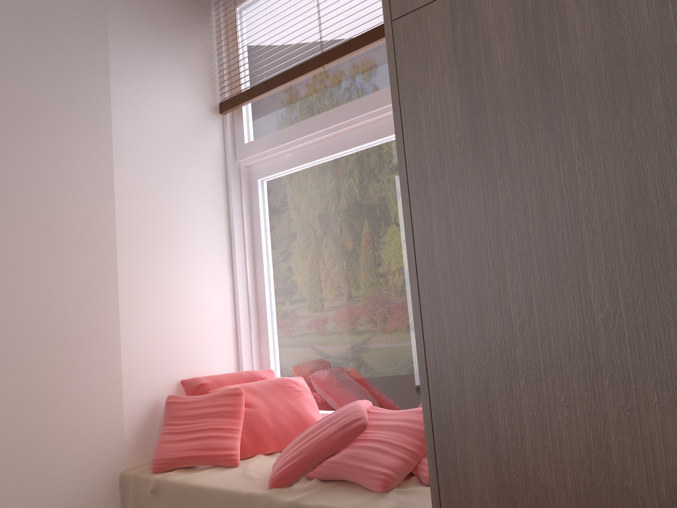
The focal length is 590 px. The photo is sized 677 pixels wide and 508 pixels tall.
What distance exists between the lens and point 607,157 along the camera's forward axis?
1179 millimetres

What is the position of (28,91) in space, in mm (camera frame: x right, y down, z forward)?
(-1213, -635, 2292)

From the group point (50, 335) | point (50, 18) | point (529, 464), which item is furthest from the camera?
point (50, 18)

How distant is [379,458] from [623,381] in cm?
82

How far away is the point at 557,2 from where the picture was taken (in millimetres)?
1255

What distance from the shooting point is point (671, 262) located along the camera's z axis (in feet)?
3.61

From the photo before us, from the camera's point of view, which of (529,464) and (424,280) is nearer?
(529,464)

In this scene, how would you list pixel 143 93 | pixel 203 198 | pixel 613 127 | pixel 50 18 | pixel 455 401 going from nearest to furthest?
pixel 613 127, pixel 455 401, pixel 50 18, pixel 143 93, pixel 203 198

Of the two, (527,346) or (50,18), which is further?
(50,18)

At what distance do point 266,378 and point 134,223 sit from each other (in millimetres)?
886

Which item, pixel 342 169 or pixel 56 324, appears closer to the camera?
pixel 56 324

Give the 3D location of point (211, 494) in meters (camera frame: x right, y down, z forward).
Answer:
(-0.42, 0.79, 1.92)

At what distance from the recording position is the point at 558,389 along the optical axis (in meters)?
1.23

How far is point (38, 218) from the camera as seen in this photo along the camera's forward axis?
2247 mm

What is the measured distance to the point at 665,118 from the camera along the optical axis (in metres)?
1.11

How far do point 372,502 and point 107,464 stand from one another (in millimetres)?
1202

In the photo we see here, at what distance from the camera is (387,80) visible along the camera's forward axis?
2364 mm

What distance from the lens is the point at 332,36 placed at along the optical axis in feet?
8.41

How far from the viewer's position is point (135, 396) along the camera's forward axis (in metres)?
2.38

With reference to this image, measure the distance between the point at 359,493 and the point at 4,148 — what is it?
5.88 ft

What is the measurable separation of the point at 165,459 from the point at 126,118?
142cm

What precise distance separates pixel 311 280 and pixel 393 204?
1.80 feet

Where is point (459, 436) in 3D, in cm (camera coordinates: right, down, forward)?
(28, 43, 137)
